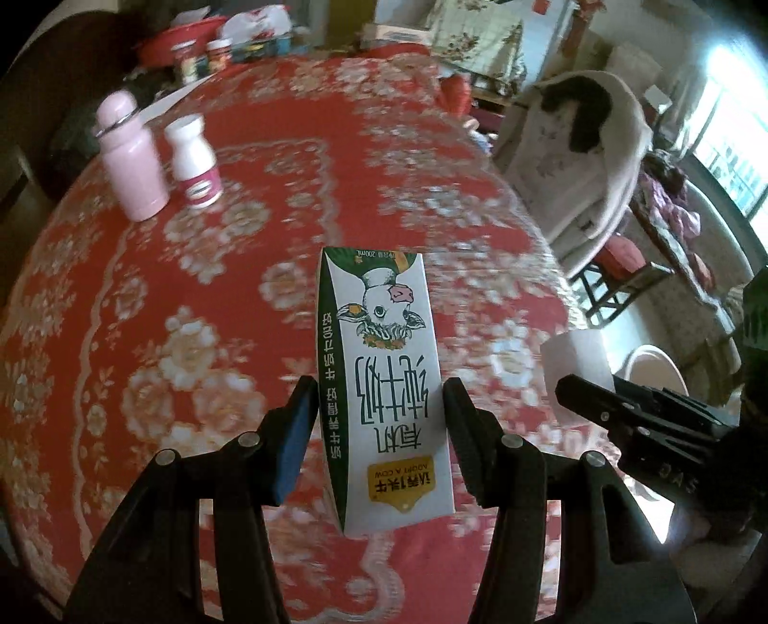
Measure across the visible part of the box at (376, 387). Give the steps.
True size ≈ 4.6 cm
Opposite edges: (320, 394), (440, 380)
Size in pixels = √((440 - 320)² + (394 - 380)²) = 121 px
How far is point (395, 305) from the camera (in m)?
0.12
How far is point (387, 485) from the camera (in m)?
0.09
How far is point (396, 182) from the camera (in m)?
0.35
